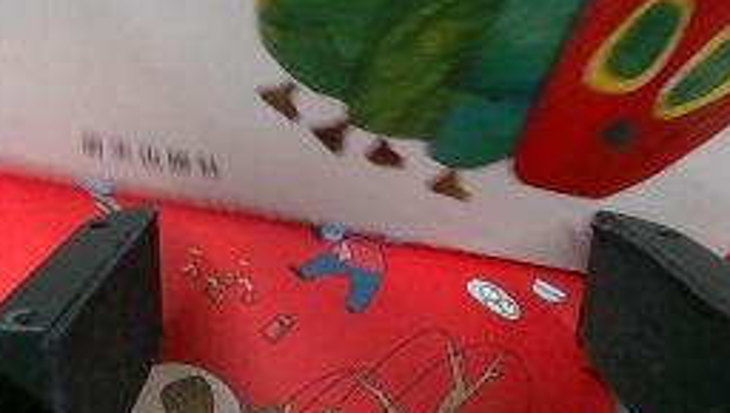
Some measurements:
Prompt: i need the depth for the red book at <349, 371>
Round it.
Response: 4in.

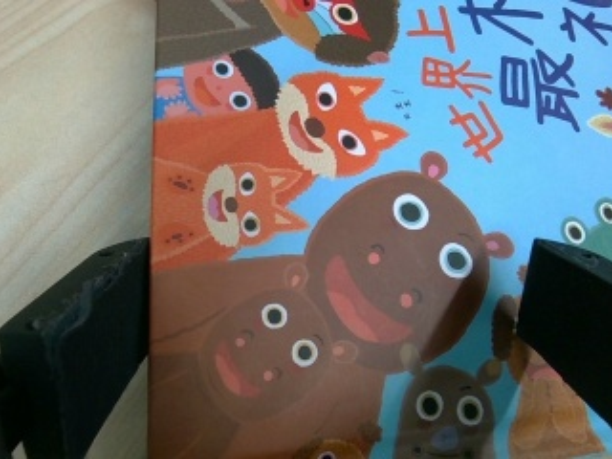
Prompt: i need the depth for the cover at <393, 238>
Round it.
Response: 4in.

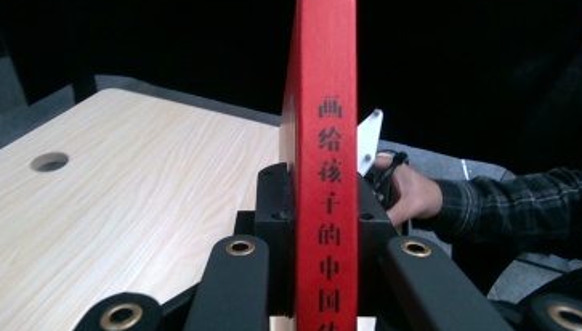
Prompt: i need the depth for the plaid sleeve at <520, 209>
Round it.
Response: 18in.

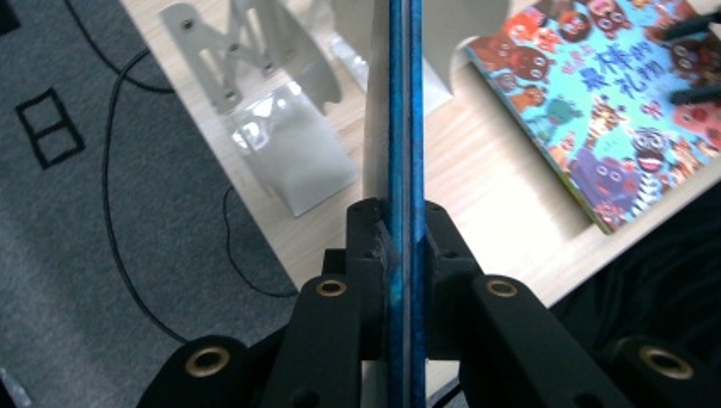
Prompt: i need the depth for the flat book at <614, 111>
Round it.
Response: 16in.

